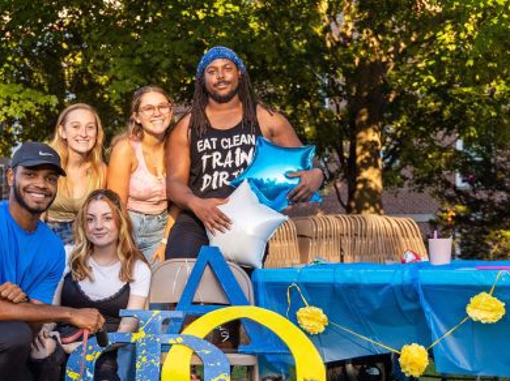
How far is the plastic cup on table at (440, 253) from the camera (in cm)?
430.1
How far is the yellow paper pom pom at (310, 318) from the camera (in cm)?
441.4
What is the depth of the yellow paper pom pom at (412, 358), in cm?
400.4
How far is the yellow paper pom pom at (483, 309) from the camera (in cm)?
378.3
